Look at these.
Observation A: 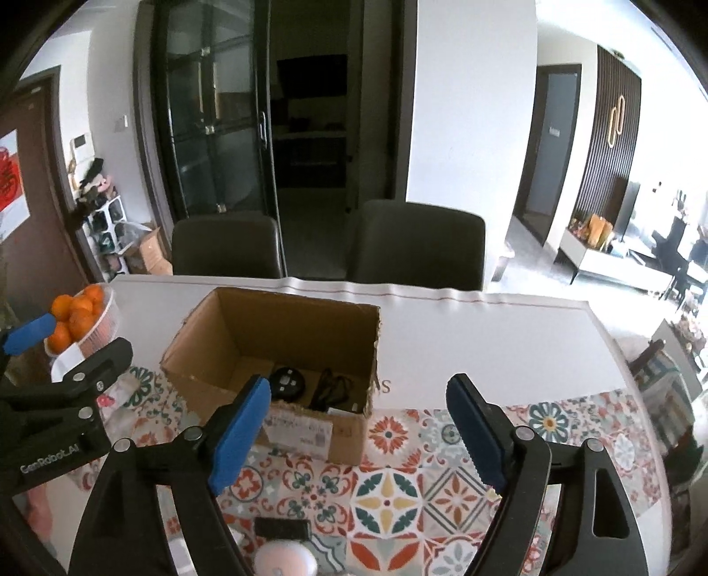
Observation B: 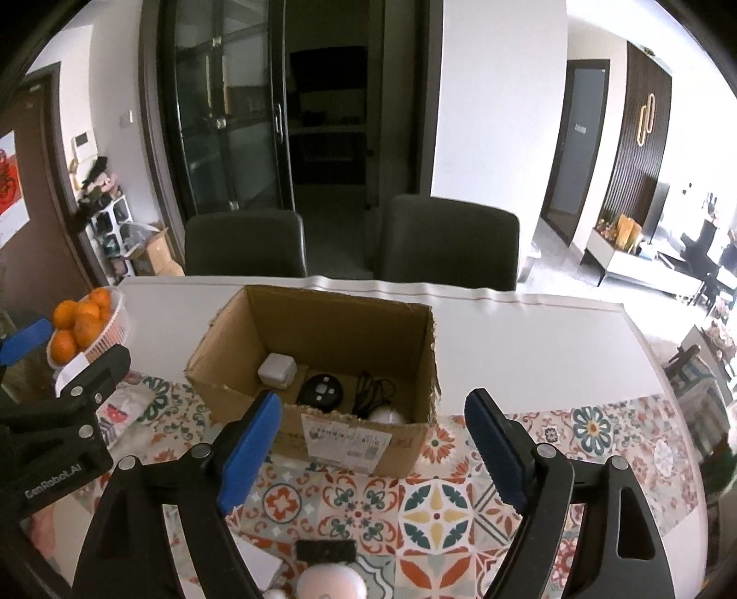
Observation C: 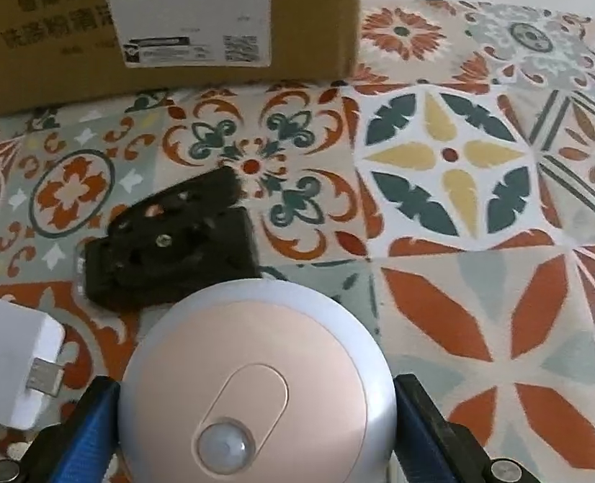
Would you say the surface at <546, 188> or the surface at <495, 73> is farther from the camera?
The surface at <495, 73>.
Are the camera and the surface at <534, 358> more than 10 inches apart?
No.
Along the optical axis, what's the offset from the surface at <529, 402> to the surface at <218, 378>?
-1.9 inches.
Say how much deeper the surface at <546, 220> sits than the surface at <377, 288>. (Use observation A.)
80.0 inches.
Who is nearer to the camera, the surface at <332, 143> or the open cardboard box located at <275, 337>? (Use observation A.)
The open cardboard box located at <275, 337>.
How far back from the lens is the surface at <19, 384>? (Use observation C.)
5.4 inches.
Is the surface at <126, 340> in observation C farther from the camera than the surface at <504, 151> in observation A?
No.
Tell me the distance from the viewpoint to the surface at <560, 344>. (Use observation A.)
18.4 inches.
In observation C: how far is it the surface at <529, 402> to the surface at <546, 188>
3.9 inches.
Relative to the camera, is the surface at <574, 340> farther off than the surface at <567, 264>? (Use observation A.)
No.
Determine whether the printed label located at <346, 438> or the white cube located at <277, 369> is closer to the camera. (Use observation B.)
The printed label.
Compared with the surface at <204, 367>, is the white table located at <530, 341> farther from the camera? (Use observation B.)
Yes.
